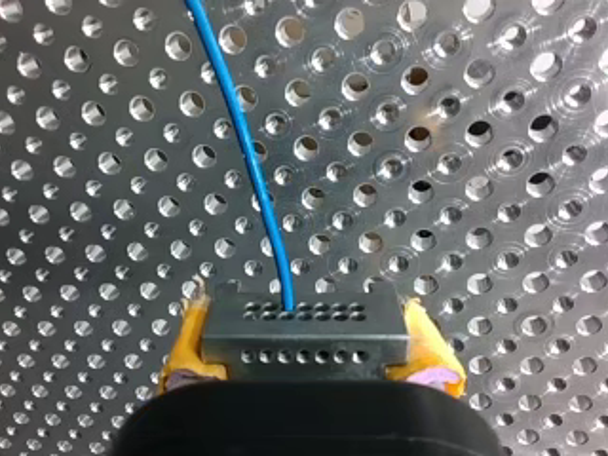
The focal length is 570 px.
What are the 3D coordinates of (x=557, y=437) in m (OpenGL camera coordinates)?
(0.111, -0.092, -0.251)

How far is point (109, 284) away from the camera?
0.256 m

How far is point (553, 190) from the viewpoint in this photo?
0.664 feet

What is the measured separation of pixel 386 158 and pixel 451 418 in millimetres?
139

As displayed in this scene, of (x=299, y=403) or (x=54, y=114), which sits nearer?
(x=299, y=403)

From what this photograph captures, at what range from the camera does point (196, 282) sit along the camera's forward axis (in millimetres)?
247

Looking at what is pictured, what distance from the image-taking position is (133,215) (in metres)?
0.237

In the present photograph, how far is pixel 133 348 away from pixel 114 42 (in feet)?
0.462

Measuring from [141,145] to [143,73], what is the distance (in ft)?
0.092

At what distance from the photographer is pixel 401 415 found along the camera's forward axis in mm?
78

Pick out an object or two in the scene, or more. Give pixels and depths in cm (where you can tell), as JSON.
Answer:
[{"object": "perforated table", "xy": [33, 190], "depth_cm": 24.0}, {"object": "grey connector", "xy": [308, 348], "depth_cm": 11.2}, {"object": "blue cable", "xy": [257, 171]}]

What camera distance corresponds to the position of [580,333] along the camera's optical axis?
0.742 ft

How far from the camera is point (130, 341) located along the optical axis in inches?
10.62

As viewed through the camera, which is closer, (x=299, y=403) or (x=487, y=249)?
(x=299, y=403)

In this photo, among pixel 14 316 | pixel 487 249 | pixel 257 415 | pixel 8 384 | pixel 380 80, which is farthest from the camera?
pixel 8 384

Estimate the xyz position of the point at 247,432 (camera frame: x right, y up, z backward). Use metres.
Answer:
(-0.007, -0.027, -0.075)

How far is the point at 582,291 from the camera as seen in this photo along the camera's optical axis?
21.8cm

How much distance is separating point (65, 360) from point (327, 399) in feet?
0.803
